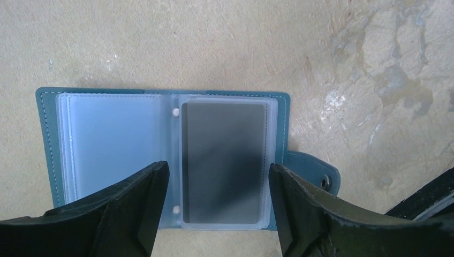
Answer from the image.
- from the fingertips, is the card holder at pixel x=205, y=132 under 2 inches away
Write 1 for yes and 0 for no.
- 1
